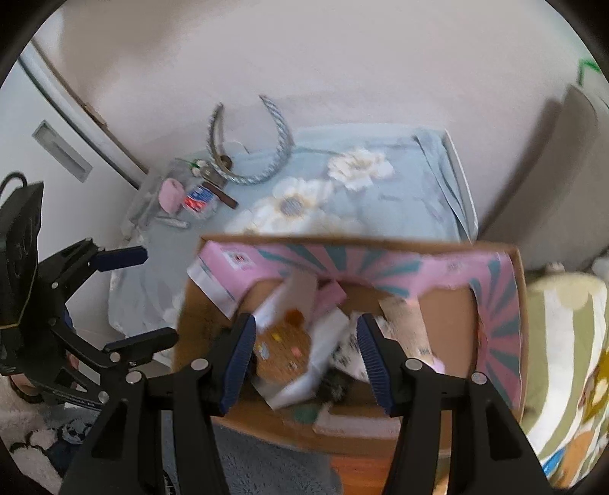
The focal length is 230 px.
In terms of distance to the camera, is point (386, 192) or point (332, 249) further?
point (386, 192)

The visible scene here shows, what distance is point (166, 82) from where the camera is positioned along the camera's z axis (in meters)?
0.27

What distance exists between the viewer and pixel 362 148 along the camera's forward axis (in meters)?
0.35

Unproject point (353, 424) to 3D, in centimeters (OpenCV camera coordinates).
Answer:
(4.0, 13.6, 15.2)

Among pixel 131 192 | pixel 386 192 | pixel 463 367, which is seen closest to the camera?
pixel 463 367

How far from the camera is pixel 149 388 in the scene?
0.06m

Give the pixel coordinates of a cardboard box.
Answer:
(505,301)

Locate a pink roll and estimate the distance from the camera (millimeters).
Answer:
(172, 194), 387 millimeters

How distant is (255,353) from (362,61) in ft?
1.26

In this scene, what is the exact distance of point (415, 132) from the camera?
0.31 m

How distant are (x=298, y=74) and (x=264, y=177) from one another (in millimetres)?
180

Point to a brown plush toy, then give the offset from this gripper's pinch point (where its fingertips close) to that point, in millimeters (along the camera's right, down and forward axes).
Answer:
(283, 350), offset (-20, 52, 80)

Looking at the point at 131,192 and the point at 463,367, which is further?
the point at 131,192

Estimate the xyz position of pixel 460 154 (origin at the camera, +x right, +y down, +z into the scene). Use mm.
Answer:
(280, -183, 321)

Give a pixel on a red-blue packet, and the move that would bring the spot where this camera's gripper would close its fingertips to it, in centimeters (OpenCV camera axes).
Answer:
(198,200), offset (-18.3, -13.4, 24.0)

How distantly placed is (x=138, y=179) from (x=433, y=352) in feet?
2.29

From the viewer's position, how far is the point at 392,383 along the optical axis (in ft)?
0.23

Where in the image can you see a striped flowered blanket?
(563, 361)

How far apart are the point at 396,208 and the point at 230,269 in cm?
22.4

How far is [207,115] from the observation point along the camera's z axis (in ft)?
1.13

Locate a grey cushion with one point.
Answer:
[571,170]

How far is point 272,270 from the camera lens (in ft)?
0.84

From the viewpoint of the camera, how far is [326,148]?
365 millimetres
